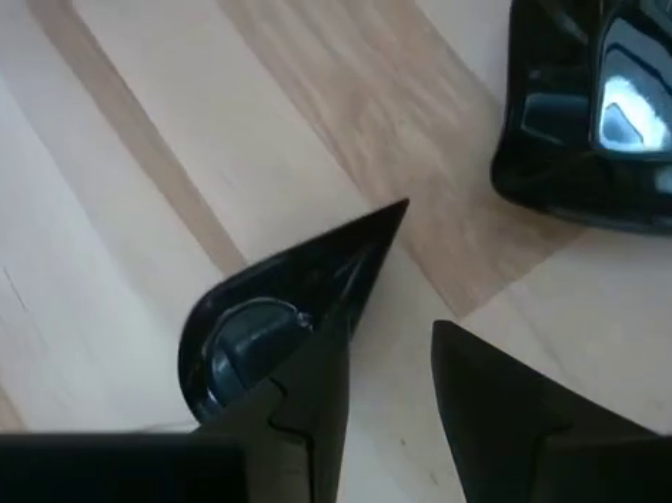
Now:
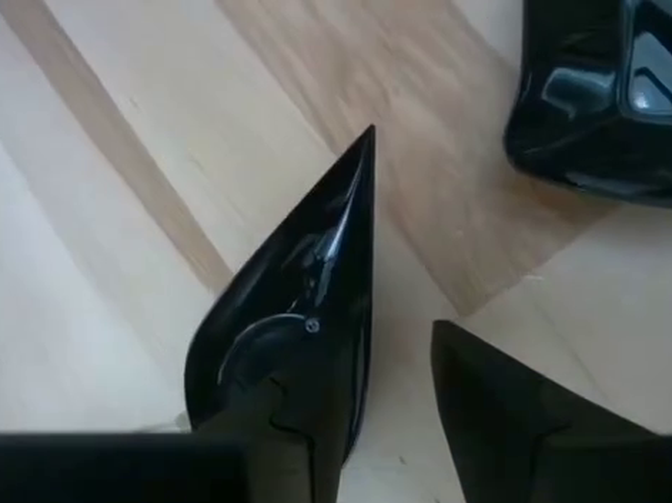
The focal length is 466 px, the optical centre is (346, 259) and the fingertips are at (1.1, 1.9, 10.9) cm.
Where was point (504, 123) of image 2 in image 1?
[492, 154]
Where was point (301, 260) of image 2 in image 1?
[316, 271]
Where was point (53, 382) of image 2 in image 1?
[91, 366]
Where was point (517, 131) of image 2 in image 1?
[501, 164]
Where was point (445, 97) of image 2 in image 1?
[444, 129]
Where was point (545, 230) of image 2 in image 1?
[528, 245]
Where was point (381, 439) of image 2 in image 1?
[381, 421]
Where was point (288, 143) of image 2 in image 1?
[307, 164]
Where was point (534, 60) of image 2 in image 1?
[516, 101]
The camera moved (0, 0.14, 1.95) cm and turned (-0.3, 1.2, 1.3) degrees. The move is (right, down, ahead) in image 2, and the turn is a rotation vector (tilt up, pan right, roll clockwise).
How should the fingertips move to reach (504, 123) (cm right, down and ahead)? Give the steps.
Same point in image 1: (492, 154)
Lens distortion: small
Corrected for the turn = (492, 154) rotated by (0.3, -1.2, -1.3) degrees = (479, 149)
Disparity in y = 149 − 123 = 26 px
Pixels from centre = 149 − 259 = -110 px
Depth = (focal length × move down − pixels from centre × move ahead) / disparity = (466 × 0.14 − (-110) × 1.95) / 26 = (65.24 − (-214.5)) / 26 = 279.74 / 26 = 10.8 cm
Right of the camera = (x − centre x) × depth / focal length = (504 − 346) × 10.8 / 466 = 3.7 cm
Down from the camera = (y − centre y) × depth / focal length = (123 − 259) × 10.8 / 466 = -3.2 cm
Offset = (right, down, depth) − fingertips = (3.7, -3.2, 10.8) − (1.1, 1.9, 10.9) = (2.6, -5.1, -0.1) cm
Between the fingers? no
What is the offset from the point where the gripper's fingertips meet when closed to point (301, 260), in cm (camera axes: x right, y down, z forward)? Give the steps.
Same point in image 1: (316, 271)
Lens distortion: small
Corrected for the turn = (316, 271) rotated by (0.3, -1.2, -1.3) degrees = (306, 269)
Disparity in y = 269 − 260 = 9 px, too small to triangulate
Estimated depth ≈ 10.7 cm
Right of the camera = (x − centre x) × depth / focal length = (301 − 346) × 10.7 / 466 = -1.0 cm
Down from the camera = (y − centre y) × depth / focal length = (260 − 259) × 10.7 / 466 = 0.0 cm
Offset = (right, down, depth) − fingertips = (-1.0, 0.0, 10.7) − (1.1, 1.9, 10.9) = (-2.1, -1.9, -0.2) cm
Between the fingers? maybe
